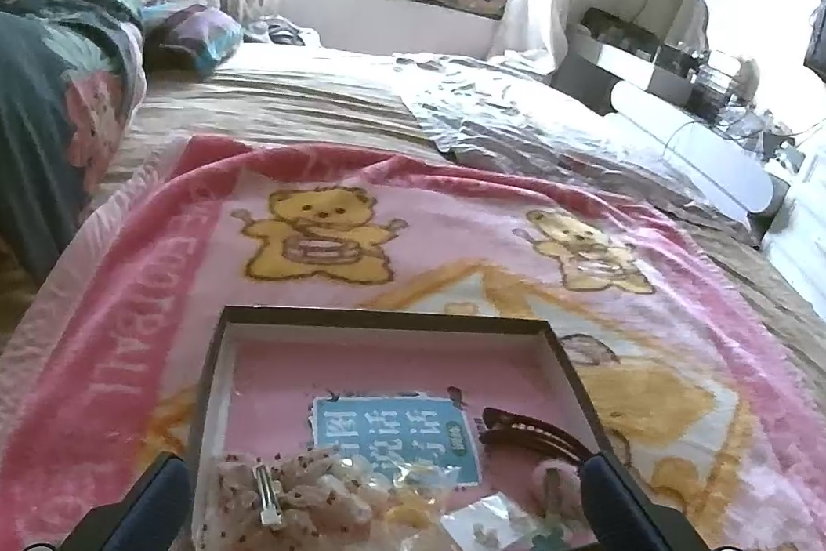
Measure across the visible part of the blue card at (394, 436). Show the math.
True size ≈ 12.6 cm
Edges: (313, 430), (476, 443)
Size in pixels = √((476 - 313)² + (443 - 430)²) = 164 px
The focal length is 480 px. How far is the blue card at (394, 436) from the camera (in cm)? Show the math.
Depth = focal length · true size / size in pixels = 480 · 12.6 / 164 = 36.9 cm
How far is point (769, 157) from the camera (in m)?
1.39
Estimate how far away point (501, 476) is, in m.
0.35
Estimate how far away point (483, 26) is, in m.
2.43
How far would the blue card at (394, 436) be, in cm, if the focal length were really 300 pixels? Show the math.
Depth = focal length · true size / size in pixels = 300 · 12.6 / 164 = 23.0 cm
